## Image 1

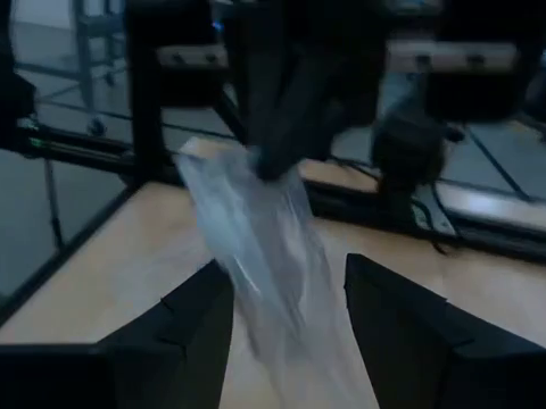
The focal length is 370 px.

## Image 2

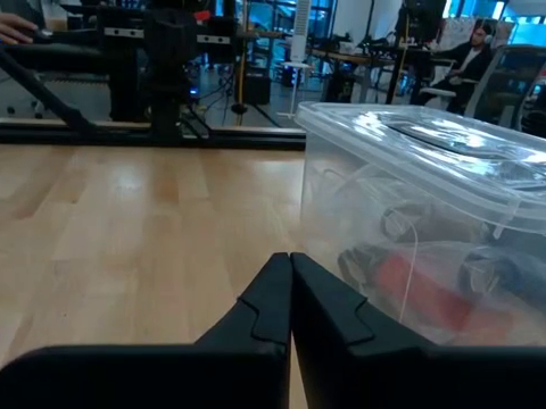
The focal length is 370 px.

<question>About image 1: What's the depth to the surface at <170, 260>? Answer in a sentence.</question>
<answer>Measured from the camera, the surface at <170, 260> is 411 millimetres away.</answer>
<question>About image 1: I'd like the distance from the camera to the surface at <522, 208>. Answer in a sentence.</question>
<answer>The camera sees the surface at <522, 208> at a depth of 630 millimetres.</answer>
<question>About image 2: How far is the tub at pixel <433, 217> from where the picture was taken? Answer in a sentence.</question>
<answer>In camera coordinates, the tub at pixel <433, 217> has a depth of 256 millimetres.</answer>
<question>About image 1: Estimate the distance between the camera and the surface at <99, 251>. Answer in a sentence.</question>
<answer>The surface at <99, 251> appears at a camera distance of 406 millimetres.</answer>
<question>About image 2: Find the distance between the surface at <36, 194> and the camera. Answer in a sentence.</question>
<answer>The picture puts the surface at <36, 194> at a depth of 453 millimetres.</answer>
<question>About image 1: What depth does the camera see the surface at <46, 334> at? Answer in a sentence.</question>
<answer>Judging by eye, the surface at <46, 334> is 311 millimetres from the camera.</answer>
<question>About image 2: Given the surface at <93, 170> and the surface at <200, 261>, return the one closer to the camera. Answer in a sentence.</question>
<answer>Between the surface at <93, 170> and the surface at <200, 261>, the one closer to the camera is the surface at <200, 261>.</answer>
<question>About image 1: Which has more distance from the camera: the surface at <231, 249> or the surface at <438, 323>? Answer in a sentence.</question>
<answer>Of the surface at <438, 323> and the surface at <231, 249>, the one sitting further away is the surface at <231, 249>.</answer>
